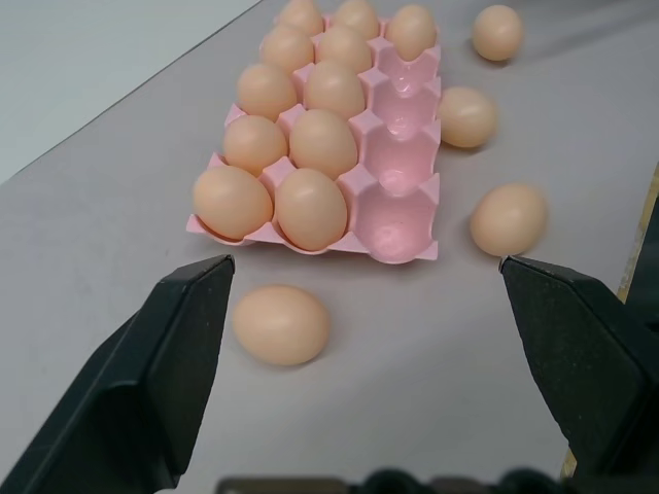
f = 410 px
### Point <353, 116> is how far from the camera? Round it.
Approximately 25 cm

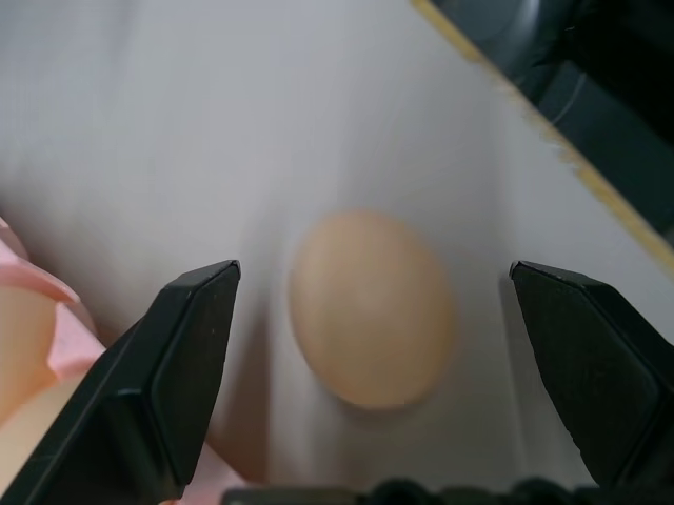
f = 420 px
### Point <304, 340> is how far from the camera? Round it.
Approximately 11 cm

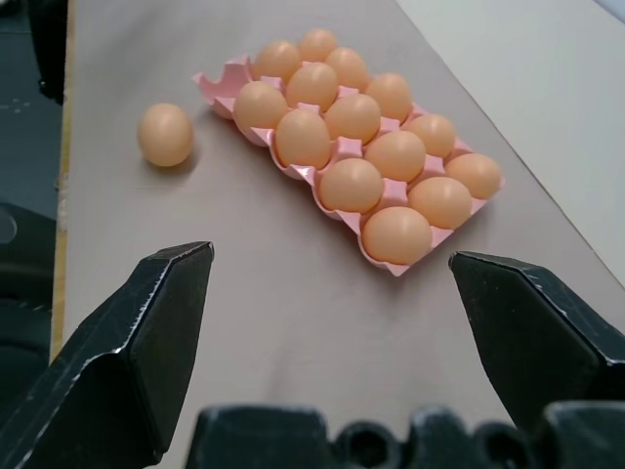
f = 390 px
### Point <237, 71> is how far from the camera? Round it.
Approximately 32 cm

